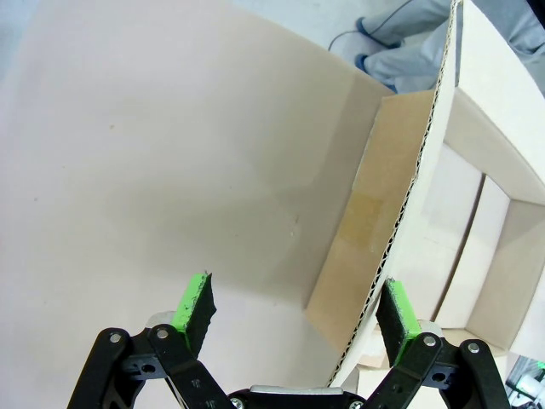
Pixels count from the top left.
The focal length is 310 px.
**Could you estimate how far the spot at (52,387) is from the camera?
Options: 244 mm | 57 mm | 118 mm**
244 mm

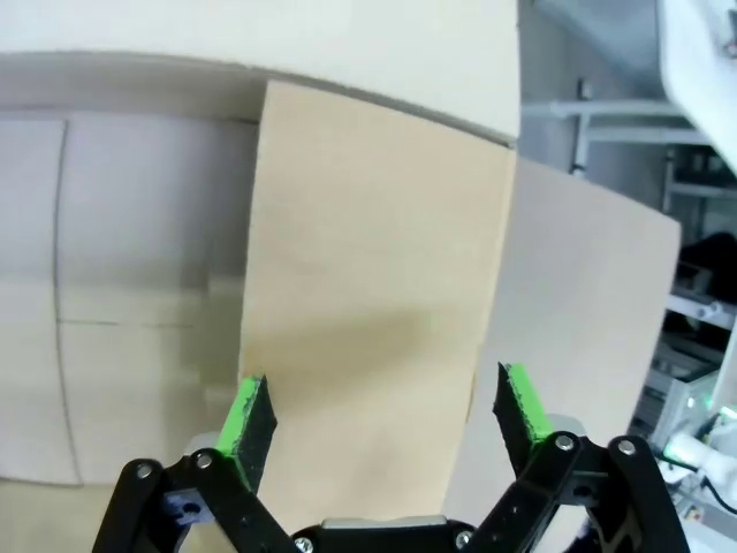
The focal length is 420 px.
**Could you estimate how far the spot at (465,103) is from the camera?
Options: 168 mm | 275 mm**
168 mm

